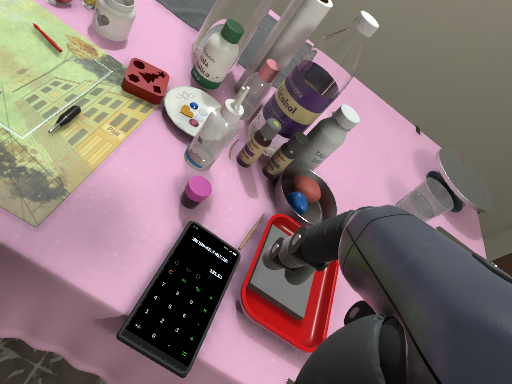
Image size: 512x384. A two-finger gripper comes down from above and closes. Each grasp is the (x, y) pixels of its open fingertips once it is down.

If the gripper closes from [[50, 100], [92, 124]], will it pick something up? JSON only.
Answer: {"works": true}

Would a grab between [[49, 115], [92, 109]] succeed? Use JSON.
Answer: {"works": false, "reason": "slips"}

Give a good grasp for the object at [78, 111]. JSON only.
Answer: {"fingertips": [[44, 106], [82, 133]]}

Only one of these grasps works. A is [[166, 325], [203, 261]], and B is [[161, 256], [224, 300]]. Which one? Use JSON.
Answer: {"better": "B", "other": "too_narrow"}

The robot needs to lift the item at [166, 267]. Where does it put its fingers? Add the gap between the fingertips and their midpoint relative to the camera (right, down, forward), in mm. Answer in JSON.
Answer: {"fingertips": [[153, 269], [218, 312]], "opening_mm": 90, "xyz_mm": [-79, 113, 426]}

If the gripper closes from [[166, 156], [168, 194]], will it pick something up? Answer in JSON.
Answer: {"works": false, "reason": "slips"}

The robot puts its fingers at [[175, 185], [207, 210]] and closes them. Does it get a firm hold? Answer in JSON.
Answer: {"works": true}

